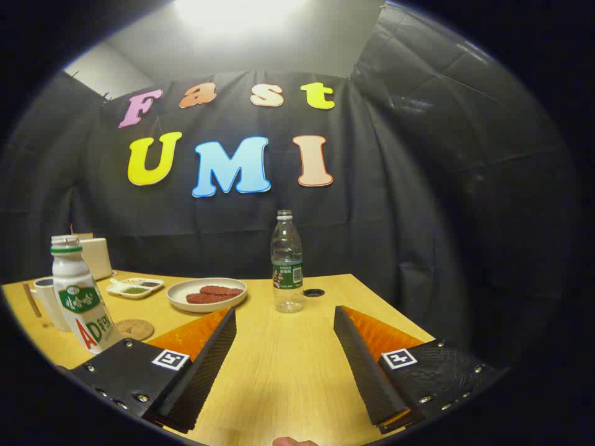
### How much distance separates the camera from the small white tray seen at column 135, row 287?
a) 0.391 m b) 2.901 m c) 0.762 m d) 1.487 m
a

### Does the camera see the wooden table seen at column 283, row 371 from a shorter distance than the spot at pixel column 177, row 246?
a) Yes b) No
a

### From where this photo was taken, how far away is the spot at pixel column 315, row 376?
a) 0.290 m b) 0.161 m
b

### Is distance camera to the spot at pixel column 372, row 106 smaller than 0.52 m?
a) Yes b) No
b

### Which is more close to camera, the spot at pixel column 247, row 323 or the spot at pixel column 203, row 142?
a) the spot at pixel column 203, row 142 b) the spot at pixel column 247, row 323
b

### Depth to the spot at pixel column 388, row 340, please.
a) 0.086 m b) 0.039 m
a

